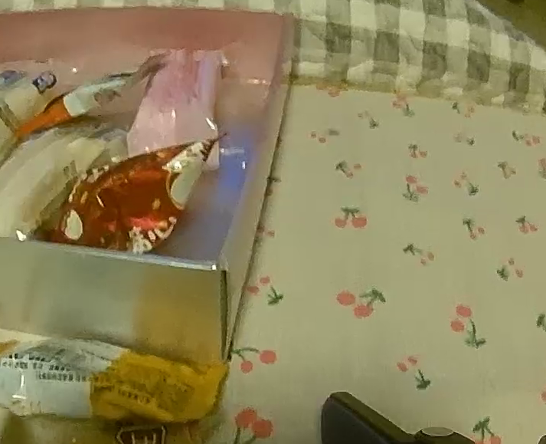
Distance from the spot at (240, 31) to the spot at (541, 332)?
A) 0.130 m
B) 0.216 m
B) 0.216 m
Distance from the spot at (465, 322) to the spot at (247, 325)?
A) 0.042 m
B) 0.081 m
B) 0.081 m
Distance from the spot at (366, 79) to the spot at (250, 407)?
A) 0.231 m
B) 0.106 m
A) 0.231 m
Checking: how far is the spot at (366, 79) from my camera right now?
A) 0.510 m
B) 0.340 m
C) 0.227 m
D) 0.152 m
B) 0.340 m
